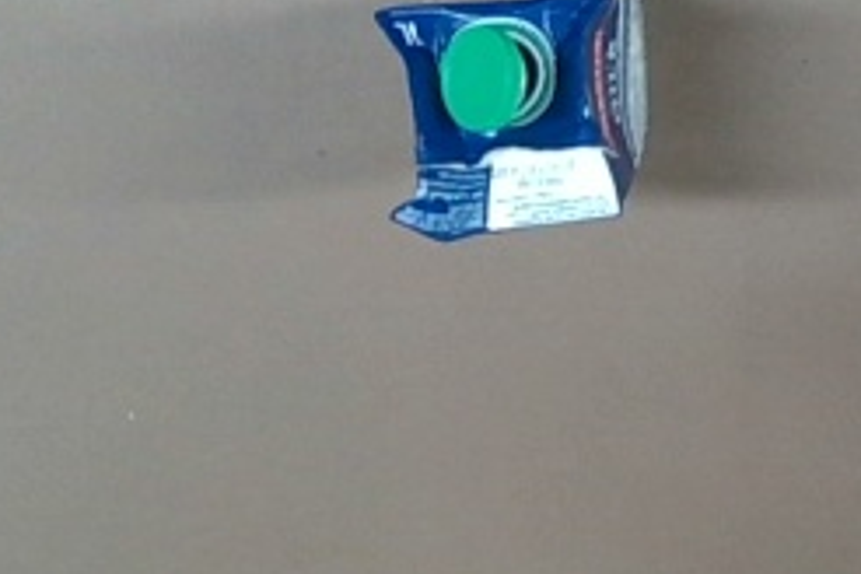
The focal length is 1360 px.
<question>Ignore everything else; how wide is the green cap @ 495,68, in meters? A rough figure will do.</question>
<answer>~0.03 m</answer>
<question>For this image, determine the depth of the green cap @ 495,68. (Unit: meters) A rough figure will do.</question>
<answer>~0.39 m</answer>
